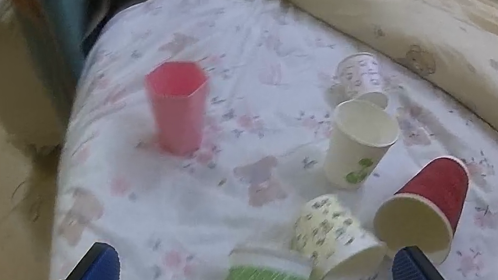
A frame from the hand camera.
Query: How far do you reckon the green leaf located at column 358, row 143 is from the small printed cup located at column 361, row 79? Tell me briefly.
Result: My estimate is 0.155 m.
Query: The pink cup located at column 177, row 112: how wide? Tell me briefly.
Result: roughly 0.057 m
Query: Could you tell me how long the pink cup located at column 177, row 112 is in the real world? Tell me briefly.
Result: It's about 0.108 m long.
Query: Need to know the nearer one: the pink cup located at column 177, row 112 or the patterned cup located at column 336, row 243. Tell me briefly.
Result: Looks like the patterned cup.
